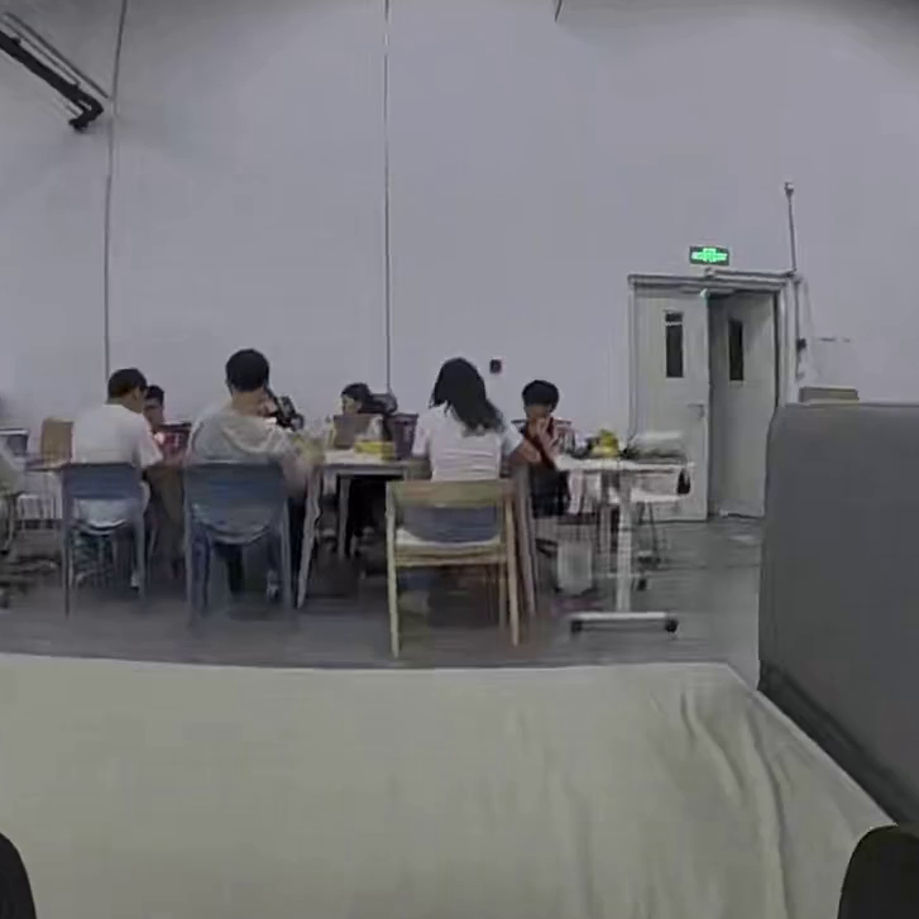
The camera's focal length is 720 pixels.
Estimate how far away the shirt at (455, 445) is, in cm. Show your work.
Physical size ≈ 40.1 cm
Opposite edges: (414, 437), (508, 457)
Size in pixels = √((508 − 414)² + (457 − 437)²) = 96 px
Distance from the camera = focal length × physical size ÷ size in pixels = 720 × 40.1 ÷ 96 = 300.8 cm
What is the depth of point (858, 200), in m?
5.64
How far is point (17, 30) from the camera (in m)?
4.03
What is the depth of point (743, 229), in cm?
572.4
